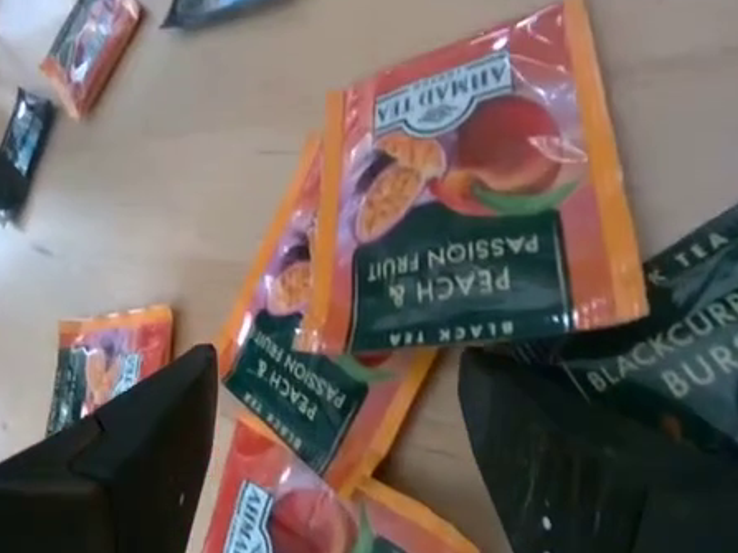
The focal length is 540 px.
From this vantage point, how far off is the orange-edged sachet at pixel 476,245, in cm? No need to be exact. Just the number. 10
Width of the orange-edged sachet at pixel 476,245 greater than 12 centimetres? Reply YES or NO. NO
